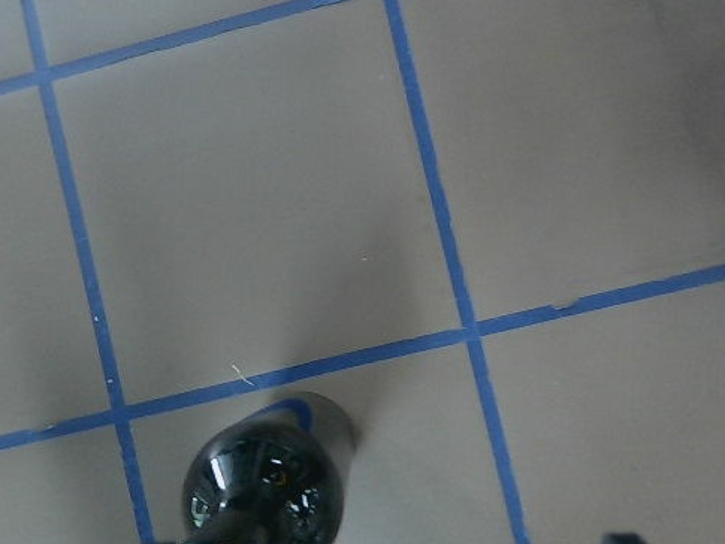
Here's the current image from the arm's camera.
Point (658, 138) appears at a camera distance of 45.2 cm.
The camera's distance to point (683, 362) comes out to 44.3 cm.
The scene depth at point (431, 109) is 46.1 cm.
